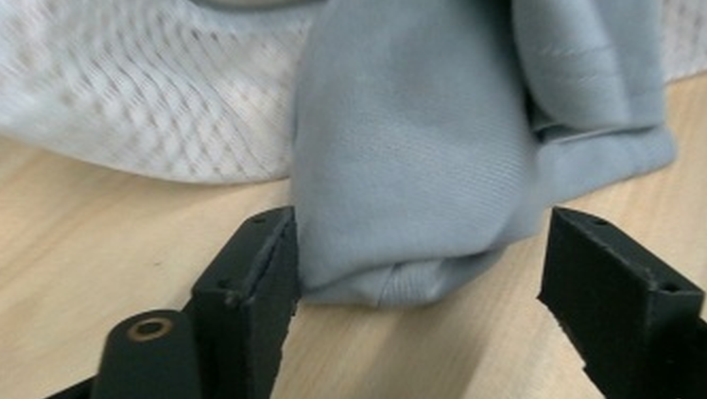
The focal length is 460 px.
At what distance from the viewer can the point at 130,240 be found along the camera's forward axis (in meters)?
0.13

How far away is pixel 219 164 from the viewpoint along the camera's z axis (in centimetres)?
13.6

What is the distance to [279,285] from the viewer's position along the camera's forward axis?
0.09 m

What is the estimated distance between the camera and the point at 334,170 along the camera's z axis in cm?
11.4

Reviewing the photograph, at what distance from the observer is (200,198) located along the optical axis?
0.13 meters

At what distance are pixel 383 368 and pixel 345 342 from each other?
0.46 inches

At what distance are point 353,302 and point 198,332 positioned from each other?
2.22 inches

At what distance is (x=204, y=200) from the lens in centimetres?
13.4

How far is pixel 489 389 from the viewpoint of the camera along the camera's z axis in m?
0.11

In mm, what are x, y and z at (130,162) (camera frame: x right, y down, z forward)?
(-60, -10, 129)

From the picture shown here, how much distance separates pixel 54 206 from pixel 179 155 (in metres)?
0.04

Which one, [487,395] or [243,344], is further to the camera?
[487,395]

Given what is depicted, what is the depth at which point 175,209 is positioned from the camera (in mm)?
132

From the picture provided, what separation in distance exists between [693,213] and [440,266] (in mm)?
93

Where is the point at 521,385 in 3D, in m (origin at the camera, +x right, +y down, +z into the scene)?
(0.043, 0.048, 0.115)

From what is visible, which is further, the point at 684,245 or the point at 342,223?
the point at 684,245

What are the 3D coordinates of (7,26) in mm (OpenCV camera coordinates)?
(-85, -42, 119)

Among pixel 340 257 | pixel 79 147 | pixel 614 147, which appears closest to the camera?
pixel 340 257

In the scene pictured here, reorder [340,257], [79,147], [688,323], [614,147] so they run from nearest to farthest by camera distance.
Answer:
[688,323]
[340,257]
[79,147]
[614,147]

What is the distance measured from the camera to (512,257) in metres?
0.13

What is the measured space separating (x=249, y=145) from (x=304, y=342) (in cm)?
6.0

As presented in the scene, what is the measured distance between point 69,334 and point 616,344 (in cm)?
12.0
